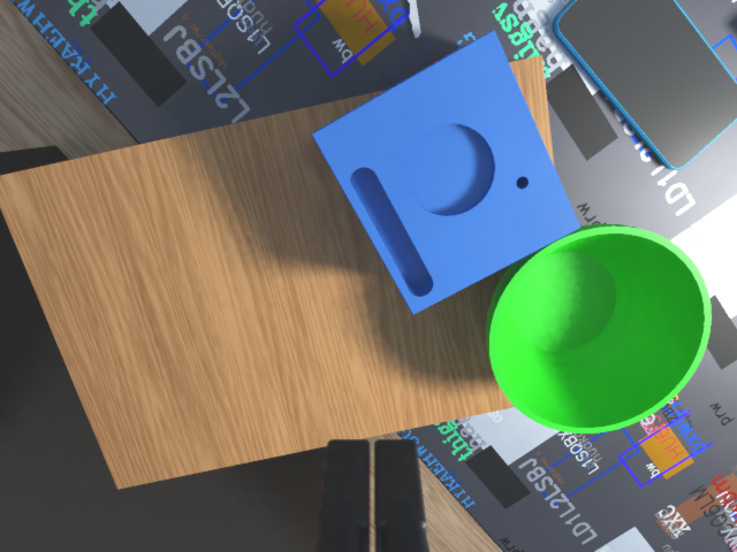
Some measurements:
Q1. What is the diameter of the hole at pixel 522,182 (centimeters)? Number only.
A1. 0.7

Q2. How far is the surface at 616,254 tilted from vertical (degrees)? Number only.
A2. 35

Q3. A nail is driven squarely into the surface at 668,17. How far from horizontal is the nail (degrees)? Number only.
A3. 90

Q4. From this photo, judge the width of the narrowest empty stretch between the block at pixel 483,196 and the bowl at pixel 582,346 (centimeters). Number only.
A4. 0.5

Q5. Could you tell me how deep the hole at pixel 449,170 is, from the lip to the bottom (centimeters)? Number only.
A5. 0.8

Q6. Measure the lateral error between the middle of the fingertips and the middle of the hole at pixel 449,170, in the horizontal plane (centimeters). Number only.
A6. 6.4

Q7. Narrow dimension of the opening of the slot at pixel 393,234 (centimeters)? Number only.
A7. 1.6

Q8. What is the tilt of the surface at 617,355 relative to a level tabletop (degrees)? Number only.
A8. 57

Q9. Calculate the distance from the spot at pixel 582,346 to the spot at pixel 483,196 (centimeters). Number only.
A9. 18.5

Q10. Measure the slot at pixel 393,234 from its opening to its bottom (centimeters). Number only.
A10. 1.4

